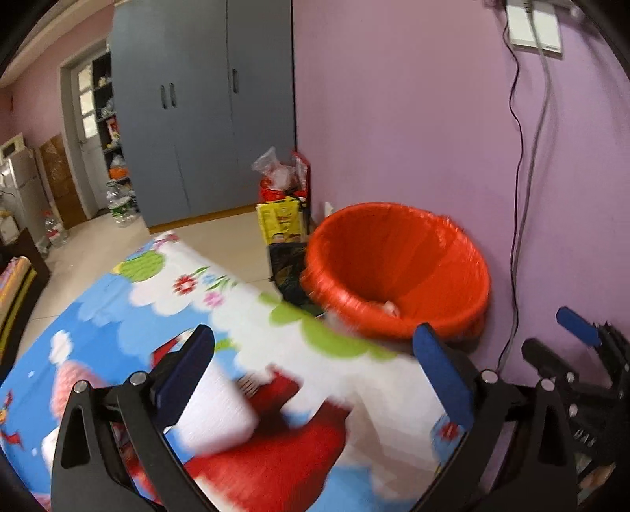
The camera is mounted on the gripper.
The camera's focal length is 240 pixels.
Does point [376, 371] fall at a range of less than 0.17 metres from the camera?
no
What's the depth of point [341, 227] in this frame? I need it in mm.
approximately 383 millimetres
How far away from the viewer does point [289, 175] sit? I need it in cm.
approximately 149.8 centimetres
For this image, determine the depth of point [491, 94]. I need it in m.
approximately 0.218 metres
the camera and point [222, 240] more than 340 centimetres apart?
no
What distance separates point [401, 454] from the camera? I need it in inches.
approximately 5.8 inches
